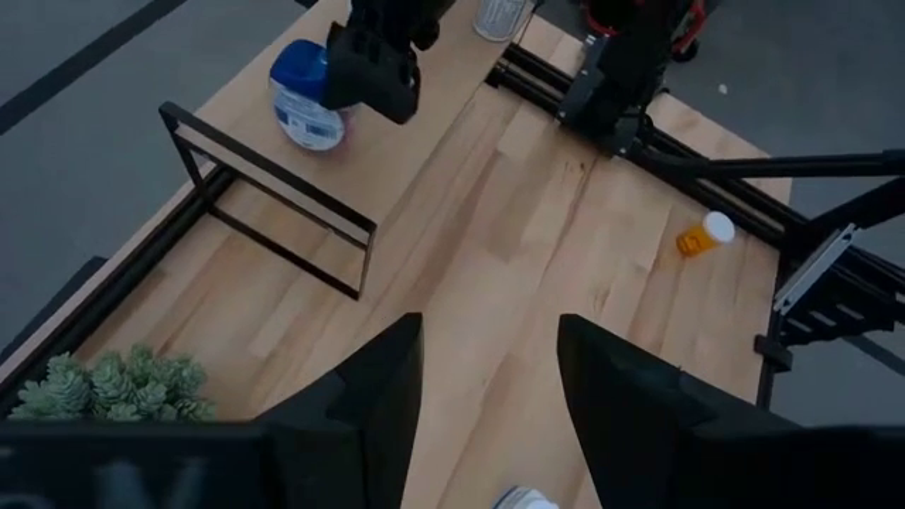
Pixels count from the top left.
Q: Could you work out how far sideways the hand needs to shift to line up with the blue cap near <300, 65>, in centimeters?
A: left: 12.9
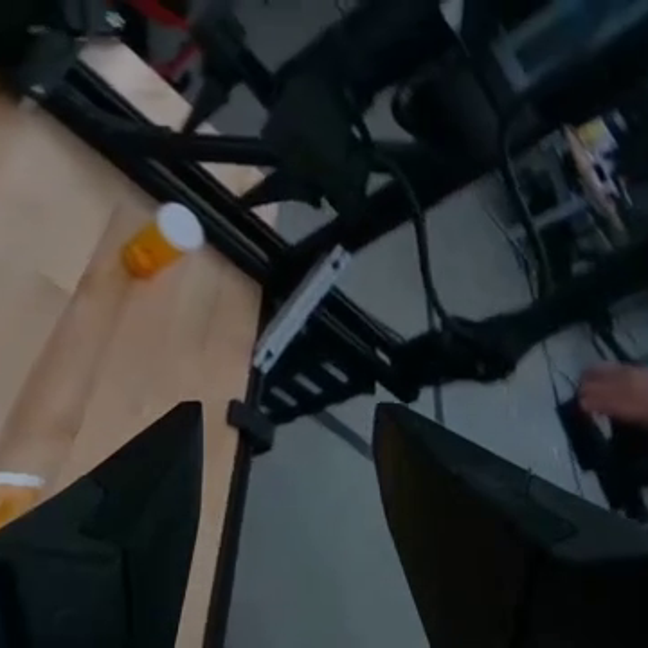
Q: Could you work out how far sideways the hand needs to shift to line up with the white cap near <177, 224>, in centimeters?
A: left: 6.6
